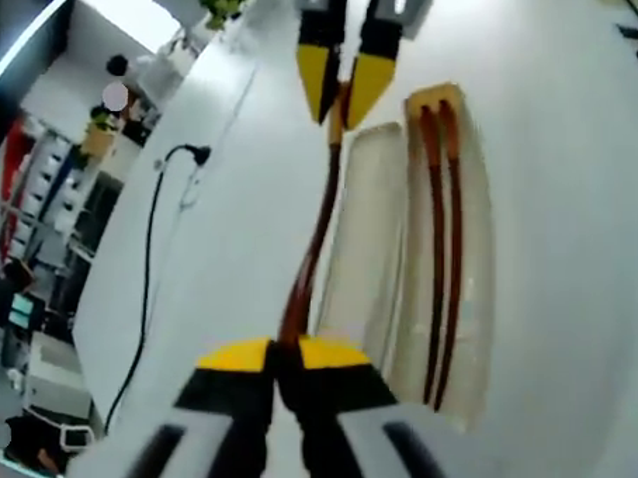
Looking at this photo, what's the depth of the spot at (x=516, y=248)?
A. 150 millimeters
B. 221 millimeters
A
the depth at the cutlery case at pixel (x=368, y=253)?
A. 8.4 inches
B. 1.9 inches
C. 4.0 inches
A
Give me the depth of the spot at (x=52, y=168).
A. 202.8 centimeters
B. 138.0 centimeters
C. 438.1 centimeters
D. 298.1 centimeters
D
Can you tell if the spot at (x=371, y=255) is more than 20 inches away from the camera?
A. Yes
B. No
B
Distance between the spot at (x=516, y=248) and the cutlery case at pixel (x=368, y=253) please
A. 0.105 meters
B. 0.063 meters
A
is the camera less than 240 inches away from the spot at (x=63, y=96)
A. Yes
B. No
A
